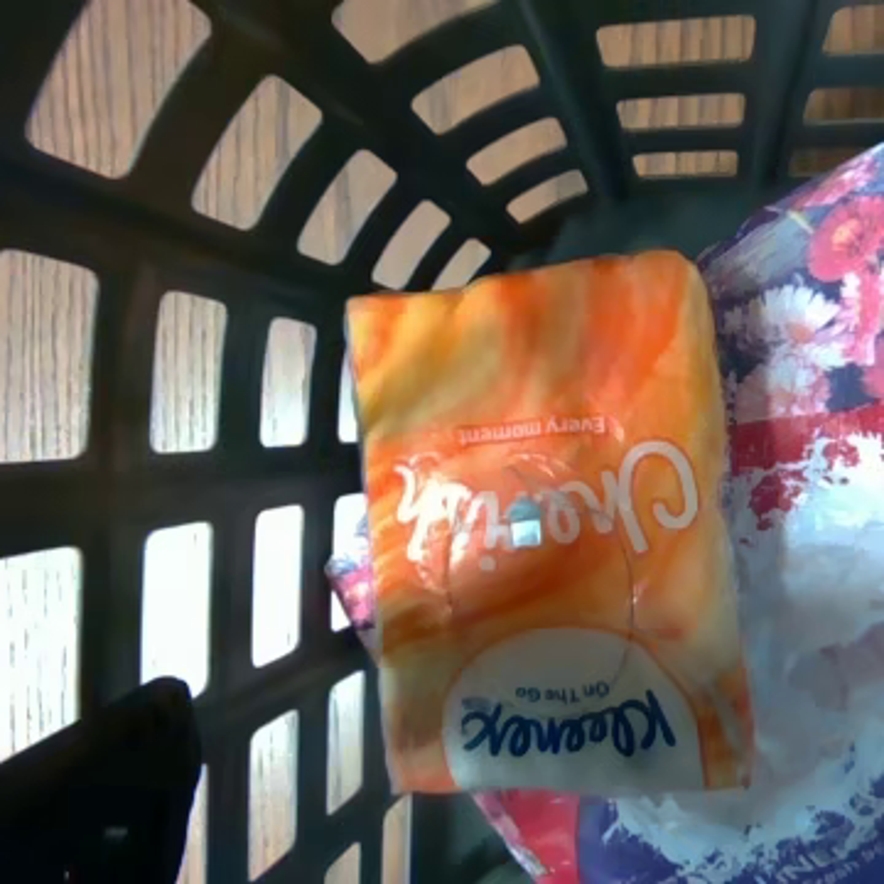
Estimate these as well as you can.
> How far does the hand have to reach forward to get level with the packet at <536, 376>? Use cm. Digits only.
3.8
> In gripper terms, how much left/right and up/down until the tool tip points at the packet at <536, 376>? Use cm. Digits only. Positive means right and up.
(+0.0, +3.0)
